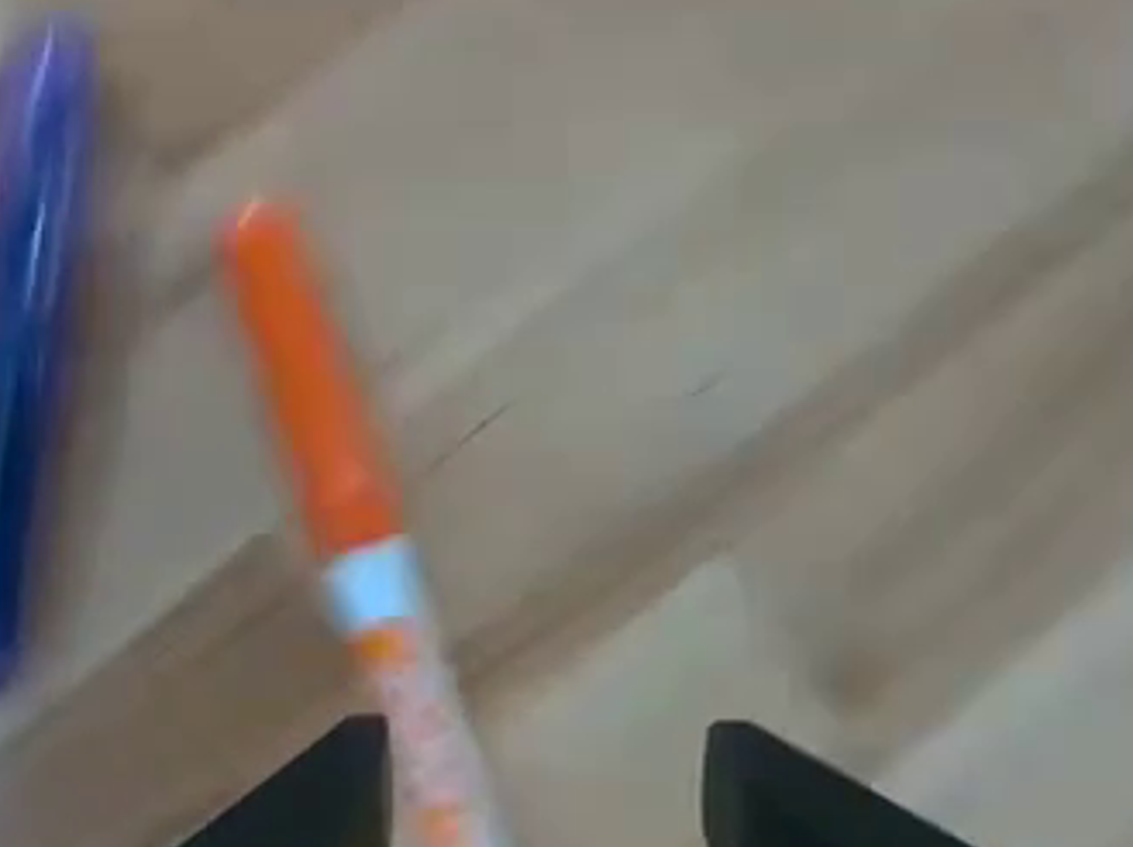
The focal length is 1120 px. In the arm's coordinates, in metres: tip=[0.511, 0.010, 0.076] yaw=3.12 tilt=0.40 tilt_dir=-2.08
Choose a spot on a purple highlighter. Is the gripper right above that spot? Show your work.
Purple highlighter: at (32, 149)
Where the gripper would land: (464, 717)
Offset right in the image: about -0.058 m
Offset up in the image: about 0.075 m
Image right, in the arm's axes = (cos(yaw), sin(yaw)) = (cos(3.12), sin(3.12)) = (-1.000, 0.022)
Image up, in the arm's axes = (-sin(yaw), cos(yaw)) = (-0.022, -1.000)
Move = offset right * image right + offset up * image up = -0.058 * (-1.000, 0.022) + 0.075 * (-0.022, -1.000) = (0.056, -0.076) m
Goal = tip + move = (0.511, 0.010) + (0.056, -0.076) = (0.567, -0.066) m
Distance to move = sqrt(0.056^2 + (-0.076)^2) = 0.094 m
Lined up (within 0.02 m)? 0.094 >= 0.02, so no
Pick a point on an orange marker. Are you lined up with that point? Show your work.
Orange marker: at (346, 490)
Where the gripper would land: (464, 717)
Offset right in the image: about -0.018 m
Offset up in the image: about 0.033 m
Image right, in the arm's axes = (cos(yaw), sin(yaw)) = (cos(3.12), sin(3.12)) = (-1.000, 0.022)
Image up, in the arm's axes = (-sin(yaw), cos(yaw)) = (-0.022, -1.000)
Move = offset right * image right + offset up * image up = -0.018 * (-1.000, 0.022) + 0.033 * (-0.022, -1.000) = (0.017, -0.033) m
Goal = tip + move = (0.511, 0.010) + (0.017, -0.033) = (0.528, -0.023) m
Distance to move = sqrt(0.017^2 + (-0.033)^2) = 0.037 m
Lined up (within 0.02 m)? 0.037 >= 0.02, so no
